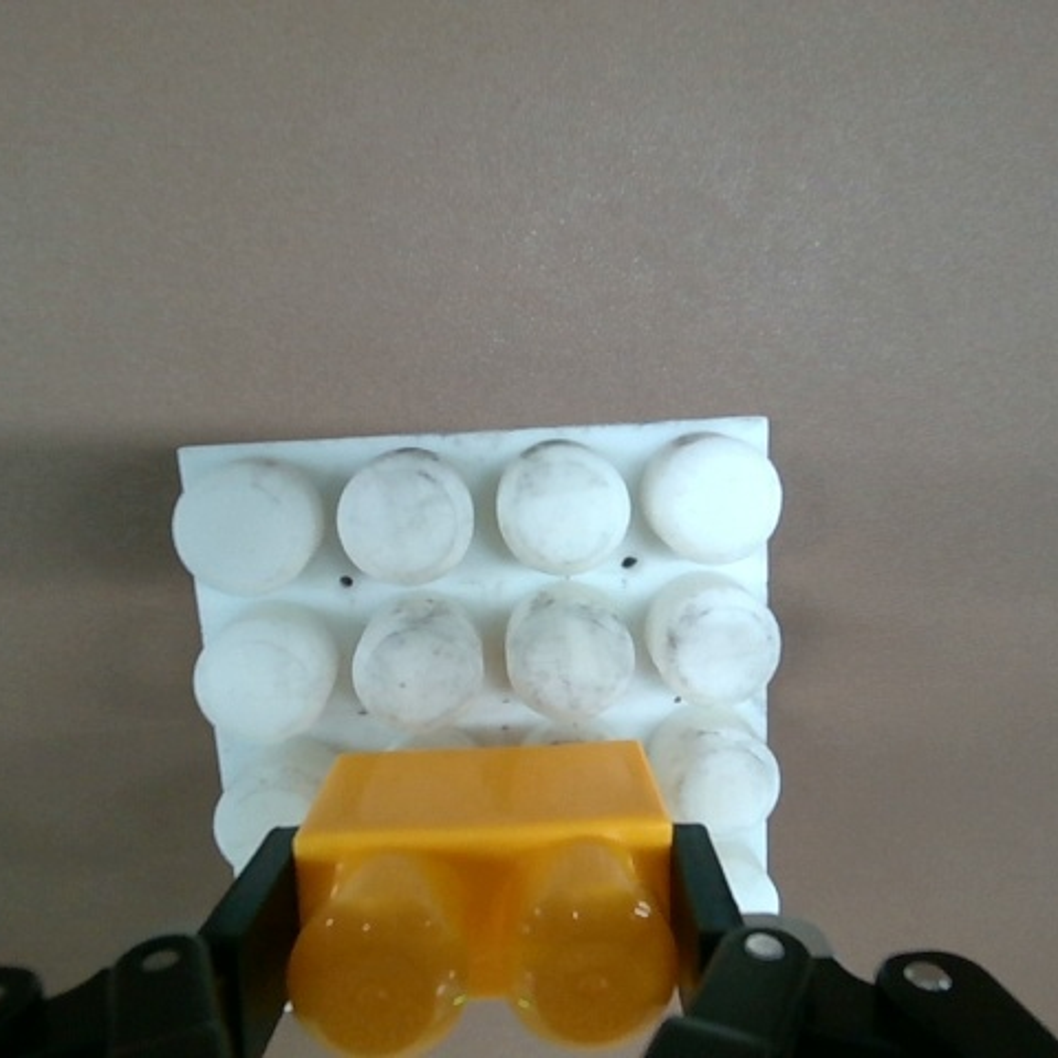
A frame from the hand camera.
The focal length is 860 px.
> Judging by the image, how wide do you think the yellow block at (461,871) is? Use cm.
6.0 cm.
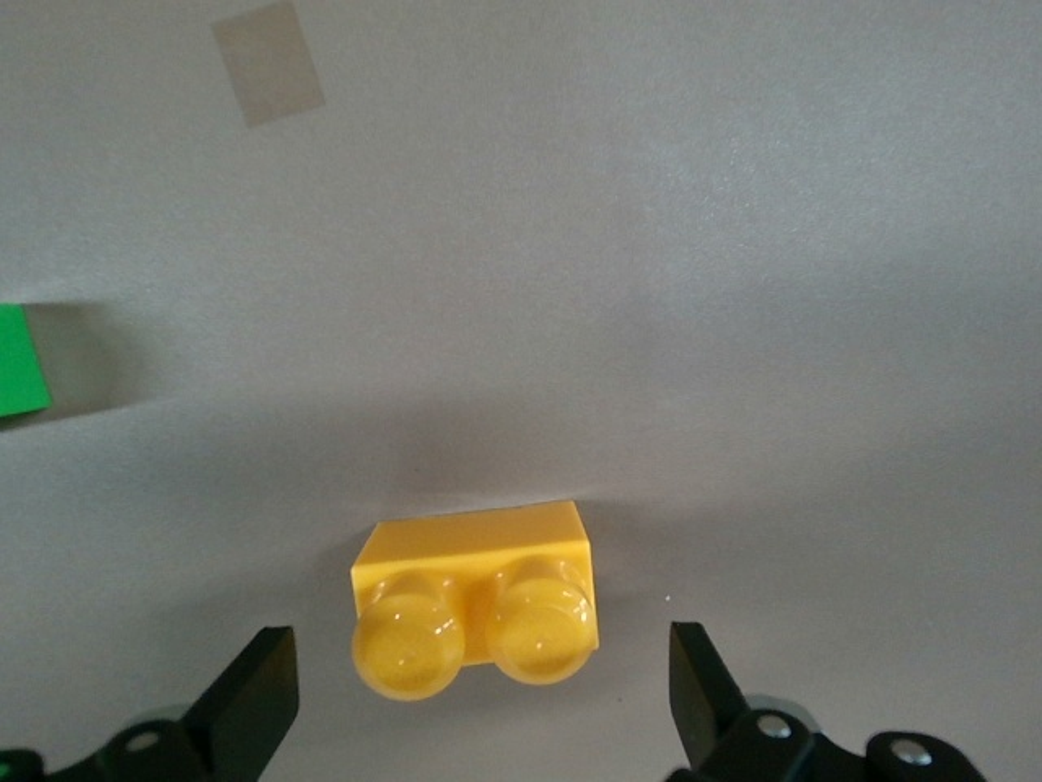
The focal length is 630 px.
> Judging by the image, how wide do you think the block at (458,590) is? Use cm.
5.8 cm.
